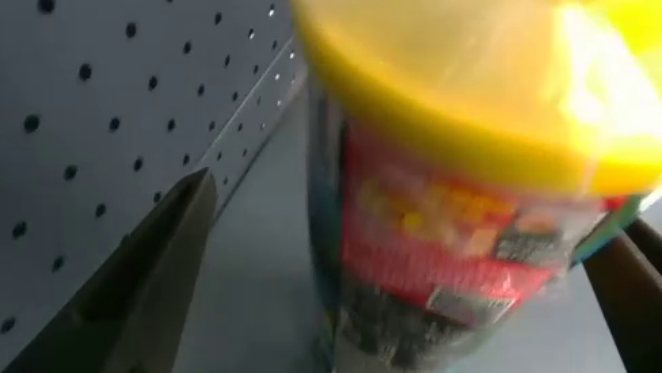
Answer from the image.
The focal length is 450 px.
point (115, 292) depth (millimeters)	87
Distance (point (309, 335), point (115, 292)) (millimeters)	169
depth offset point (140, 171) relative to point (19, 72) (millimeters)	65
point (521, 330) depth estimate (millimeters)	240
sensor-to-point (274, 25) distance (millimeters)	301
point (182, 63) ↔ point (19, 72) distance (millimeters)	83
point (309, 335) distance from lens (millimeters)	242
